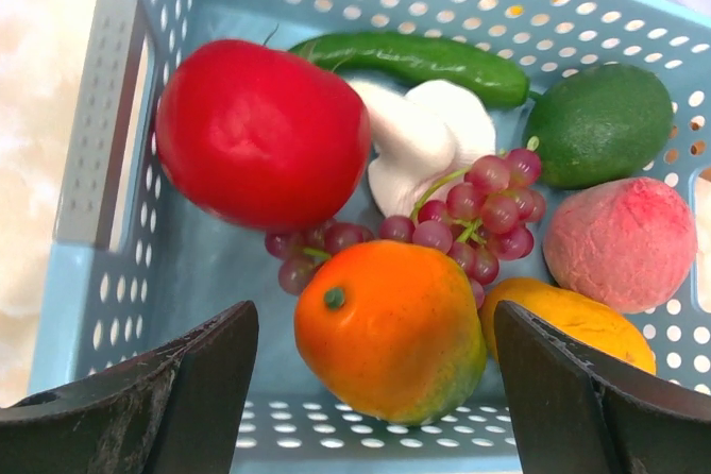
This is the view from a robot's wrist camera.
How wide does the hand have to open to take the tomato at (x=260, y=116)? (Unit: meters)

0.076

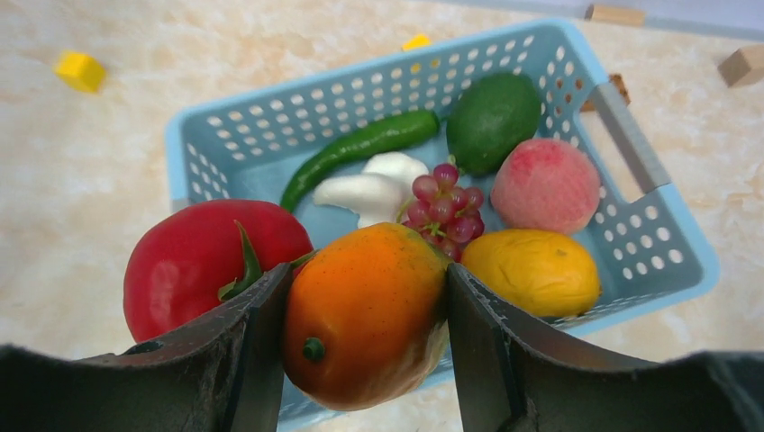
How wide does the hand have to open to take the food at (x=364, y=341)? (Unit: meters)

0.052

